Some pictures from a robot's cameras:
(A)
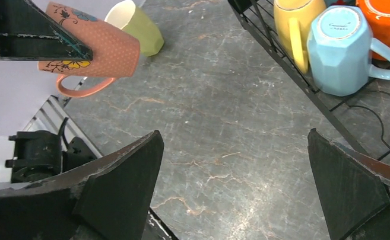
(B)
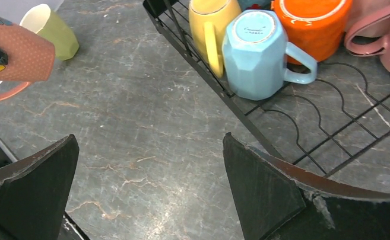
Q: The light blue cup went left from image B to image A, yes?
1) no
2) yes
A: 1
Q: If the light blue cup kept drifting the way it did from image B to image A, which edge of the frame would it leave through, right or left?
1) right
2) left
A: 1
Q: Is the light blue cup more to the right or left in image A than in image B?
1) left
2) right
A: 2
